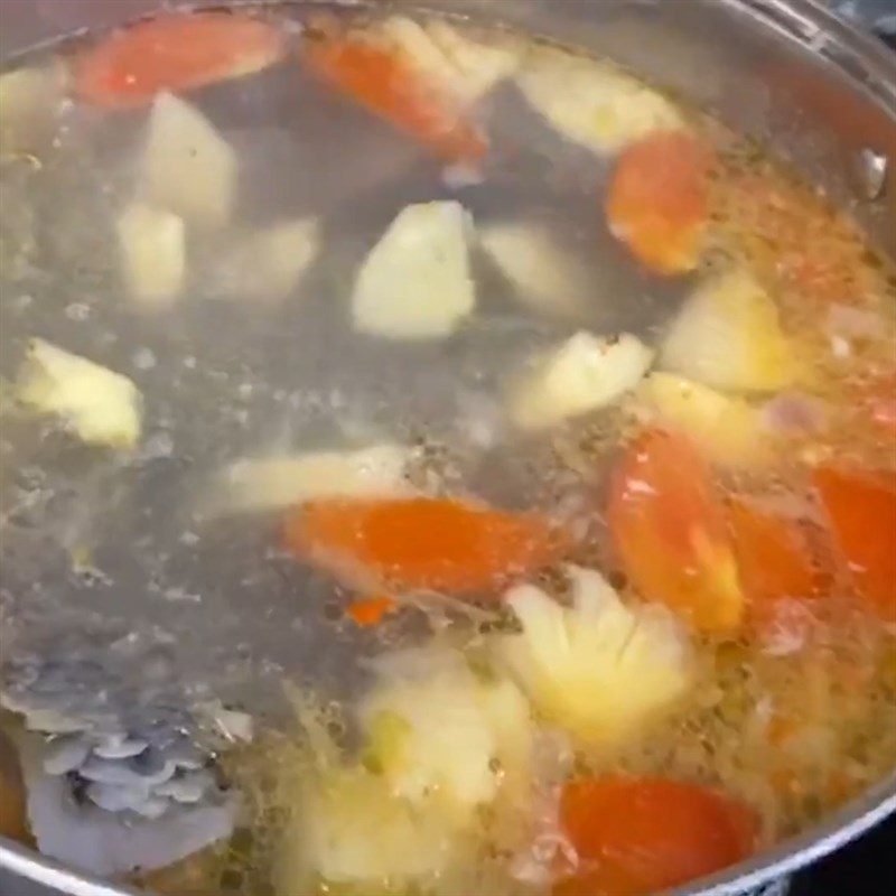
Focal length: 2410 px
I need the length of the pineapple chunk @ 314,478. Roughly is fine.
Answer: 4 centimetres.
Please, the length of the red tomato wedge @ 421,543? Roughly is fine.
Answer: close to 5 centimetres
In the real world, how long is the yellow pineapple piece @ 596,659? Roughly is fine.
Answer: Looks like 4 centimetres.
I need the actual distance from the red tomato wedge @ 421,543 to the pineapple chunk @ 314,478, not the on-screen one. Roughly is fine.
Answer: They're about 3 centimetres apart.
